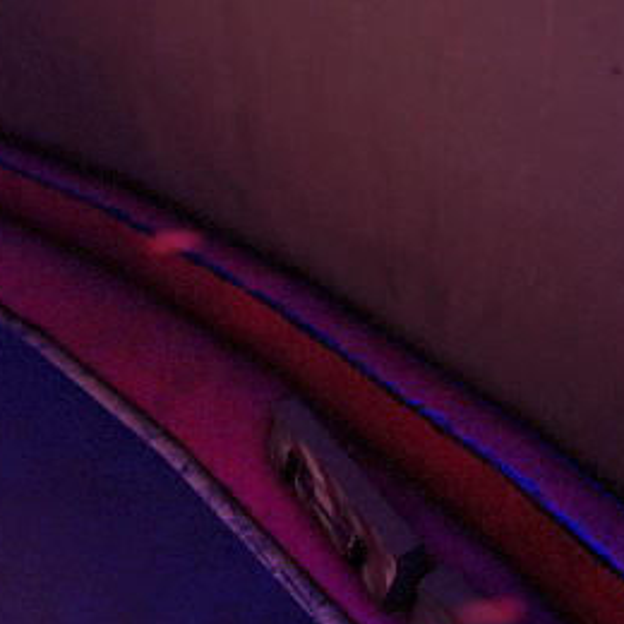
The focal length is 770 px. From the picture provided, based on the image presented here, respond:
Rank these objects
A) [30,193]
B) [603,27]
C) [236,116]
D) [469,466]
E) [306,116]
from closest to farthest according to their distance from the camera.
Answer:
[603,27], [469,466], [306,116], [236,116], [30,193]

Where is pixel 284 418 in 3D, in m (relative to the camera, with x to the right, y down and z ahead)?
(-0.31, 1.23, 8.47)

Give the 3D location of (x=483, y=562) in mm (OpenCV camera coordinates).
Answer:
(1783, 2638, 7737)

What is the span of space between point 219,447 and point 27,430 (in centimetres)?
279

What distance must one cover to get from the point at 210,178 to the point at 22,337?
161 inches

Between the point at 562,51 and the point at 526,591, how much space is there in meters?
4.98

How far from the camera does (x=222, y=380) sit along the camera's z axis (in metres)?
10.4

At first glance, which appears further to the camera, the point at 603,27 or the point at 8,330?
the point at 8,330

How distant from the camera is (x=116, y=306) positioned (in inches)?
475

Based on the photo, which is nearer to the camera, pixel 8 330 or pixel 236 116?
pixel 236 116

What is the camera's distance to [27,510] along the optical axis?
29.8 feet

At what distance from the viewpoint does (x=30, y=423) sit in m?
10.3

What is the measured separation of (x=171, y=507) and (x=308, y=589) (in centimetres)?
203

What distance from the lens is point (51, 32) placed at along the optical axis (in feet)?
37.5

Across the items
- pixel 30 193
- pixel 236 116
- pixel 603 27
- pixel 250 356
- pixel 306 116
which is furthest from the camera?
pixel 30 193

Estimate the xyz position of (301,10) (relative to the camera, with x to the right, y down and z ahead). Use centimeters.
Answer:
(-10, -274, 754)

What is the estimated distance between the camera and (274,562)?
26.7 feet

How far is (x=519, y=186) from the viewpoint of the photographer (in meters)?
6.24

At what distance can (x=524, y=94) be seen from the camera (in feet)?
19.2

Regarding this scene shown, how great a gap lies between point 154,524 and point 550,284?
5203mm

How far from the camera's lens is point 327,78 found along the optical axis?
7655 mm

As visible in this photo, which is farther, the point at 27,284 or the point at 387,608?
the point at 27,284

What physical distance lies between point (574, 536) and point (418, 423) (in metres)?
2.02
